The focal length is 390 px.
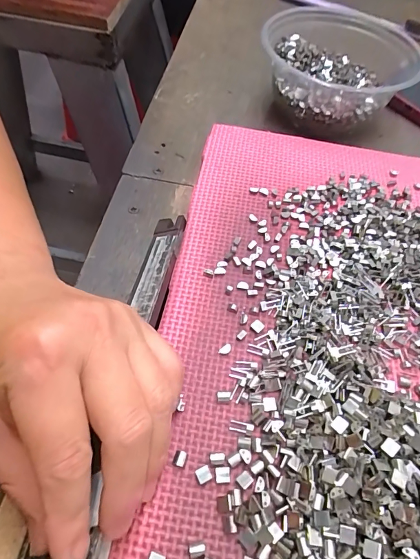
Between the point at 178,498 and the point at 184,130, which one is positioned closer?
the point at 178,498

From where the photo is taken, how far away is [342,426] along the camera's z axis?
0.183 meters

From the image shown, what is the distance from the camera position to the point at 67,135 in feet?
4.257

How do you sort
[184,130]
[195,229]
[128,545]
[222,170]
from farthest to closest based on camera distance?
[184,130]
[222,170]
[195,229]
[128,545]

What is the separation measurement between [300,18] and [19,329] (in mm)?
393

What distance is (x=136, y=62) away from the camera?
895 mm

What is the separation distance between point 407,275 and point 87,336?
200 mm

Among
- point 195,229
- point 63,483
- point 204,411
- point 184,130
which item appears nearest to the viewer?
point 63,483

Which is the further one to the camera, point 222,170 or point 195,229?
point 222,170

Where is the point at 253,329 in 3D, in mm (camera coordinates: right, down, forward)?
(25, 29, 220)

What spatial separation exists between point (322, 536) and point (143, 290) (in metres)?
0.148

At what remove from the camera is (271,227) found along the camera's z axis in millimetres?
262

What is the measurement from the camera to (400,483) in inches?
6.32

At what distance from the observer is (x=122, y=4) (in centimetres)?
54.1

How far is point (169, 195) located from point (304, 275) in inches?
4.80

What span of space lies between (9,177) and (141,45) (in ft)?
2.417

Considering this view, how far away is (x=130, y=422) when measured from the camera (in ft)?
0.464

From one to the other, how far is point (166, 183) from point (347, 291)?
0.522 feet

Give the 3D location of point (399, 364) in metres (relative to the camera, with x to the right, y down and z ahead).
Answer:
(0.107, 0.048, 0.216)

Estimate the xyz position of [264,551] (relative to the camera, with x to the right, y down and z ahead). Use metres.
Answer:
(0.023, 0.116, 0.162)

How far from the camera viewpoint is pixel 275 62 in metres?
0.335

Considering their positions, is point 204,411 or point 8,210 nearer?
point 204,411

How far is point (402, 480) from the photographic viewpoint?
0.162 m
